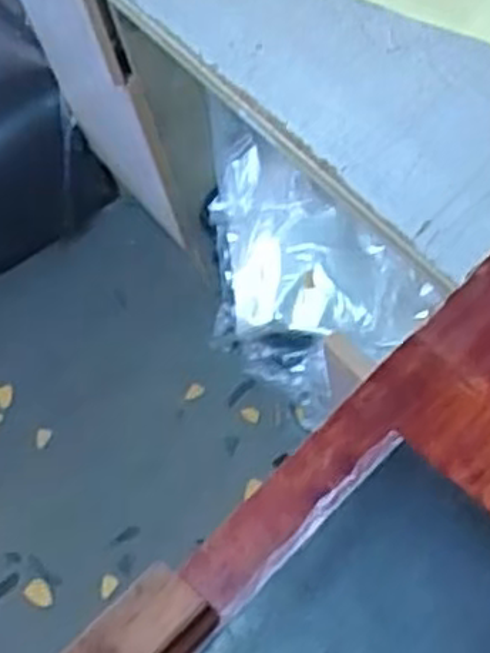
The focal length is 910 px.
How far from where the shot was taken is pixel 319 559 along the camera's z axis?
0.433m

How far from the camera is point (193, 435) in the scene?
4.913ft

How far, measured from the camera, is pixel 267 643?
0.421 m

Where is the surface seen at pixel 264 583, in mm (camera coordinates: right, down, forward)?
(10, 120, 433)

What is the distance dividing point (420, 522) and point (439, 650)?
0.059 m

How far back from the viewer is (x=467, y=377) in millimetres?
467

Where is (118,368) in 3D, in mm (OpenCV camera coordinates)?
(-211, 70, 1599)

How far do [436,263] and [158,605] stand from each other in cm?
35.6

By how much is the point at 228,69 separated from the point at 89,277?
955mm

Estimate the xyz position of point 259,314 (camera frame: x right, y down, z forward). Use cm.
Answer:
(2.0, -1.6, 115.6)

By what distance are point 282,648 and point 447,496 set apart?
0.103 meters

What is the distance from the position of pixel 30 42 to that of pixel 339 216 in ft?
2.678

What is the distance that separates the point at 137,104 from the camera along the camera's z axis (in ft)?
3.899

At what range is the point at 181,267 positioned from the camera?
1.692 meters

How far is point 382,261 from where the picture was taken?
111.5 centimetres

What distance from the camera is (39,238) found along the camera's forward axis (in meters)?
1.648

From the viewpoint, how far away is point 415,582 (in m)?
0.419

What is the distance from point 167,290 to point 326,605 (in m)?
1.264
